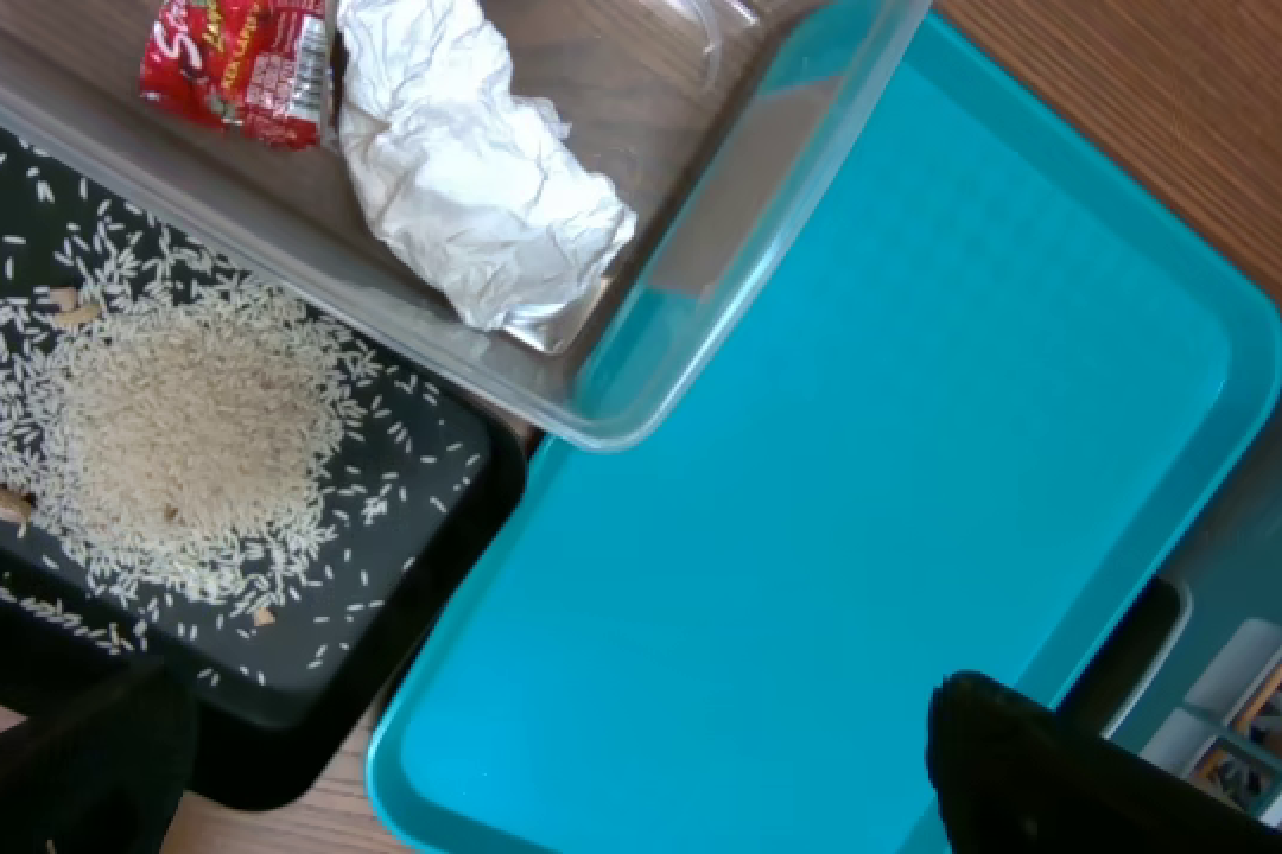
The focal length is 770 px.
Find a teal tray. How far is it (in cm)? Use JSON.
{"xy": [908, 499], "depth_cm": 36.3}
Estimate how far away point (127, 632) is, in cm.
31.2
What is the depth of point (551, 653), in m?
0.35
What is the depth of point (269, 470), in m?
0.31
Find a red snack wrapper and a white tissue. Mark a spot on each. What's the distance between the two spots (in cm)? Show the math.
Red snack wrapper: at (238, 51), depth ≈ 25.6 cm
White tissue: at (485, 205), depth ≈ 25.4 cm
Offset in the image plane ≈ 9.9 cm
Depth offset = 25.6 - 25.4 = 0.2 cm
Total distance = √(offset in the image plane² + depth offset²) = √(9.9² + 0.2²) = 9.9 cm
